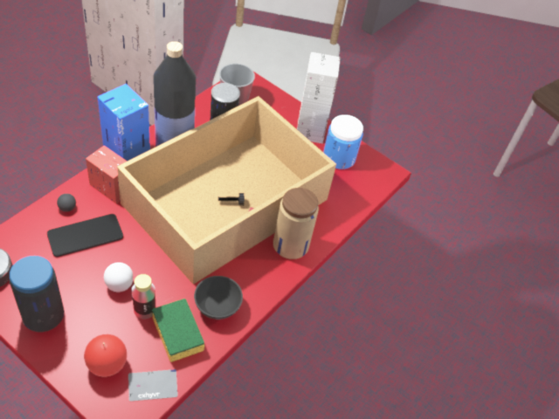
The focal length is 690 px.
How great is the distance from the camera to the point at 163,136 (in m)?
1.514

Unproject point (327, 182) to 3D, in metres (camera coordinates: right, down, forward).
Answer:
(0.107, -0.060, 1.519)

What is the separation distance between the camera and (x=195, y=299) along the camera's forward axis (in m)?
1.332

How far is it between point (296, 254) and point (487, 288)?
1.428m

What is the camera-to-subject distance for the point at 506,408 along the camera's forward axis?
2.332m

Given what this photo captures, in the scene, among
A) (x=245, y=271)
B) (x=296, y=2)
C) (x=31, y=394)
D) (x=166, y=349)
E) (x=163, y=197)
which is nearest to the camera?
(x=166, y=349)

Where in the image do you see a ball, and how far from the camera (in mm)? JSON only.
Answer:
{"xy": [118, 277], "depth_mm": 1325}

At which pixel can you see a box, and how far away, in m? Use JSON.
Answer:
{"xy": [124, 122], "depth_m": 1.404}

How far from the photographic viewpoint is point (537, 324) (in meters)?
2.560

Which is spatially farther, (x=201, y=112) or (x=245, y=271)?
(x=201, y=112)

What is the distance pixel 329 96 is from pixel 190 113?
323 millimetres

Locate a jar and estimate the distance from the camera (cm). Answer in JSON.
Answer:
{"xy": [37, 293], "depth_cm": 119.3}

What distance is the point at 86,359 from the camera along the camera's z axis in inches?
47.87

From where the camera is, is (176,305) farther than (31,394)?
No

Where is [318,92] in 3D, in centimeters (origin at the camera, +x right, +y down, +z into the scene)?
(8.8, -26.7, 157.0)

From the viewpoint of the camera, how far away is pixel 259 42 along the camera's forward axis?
105.70 inches

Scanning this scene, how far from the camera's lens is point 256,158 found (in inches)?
64.23

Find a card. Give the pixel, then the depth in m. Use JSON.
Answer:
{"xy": [152, 385], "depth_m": 1.250}

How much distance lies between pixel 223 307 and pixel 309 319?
3.725 ft

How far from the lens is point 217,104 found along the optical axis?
1584 mm

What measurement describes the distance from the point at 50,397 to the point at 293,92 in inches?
52.21
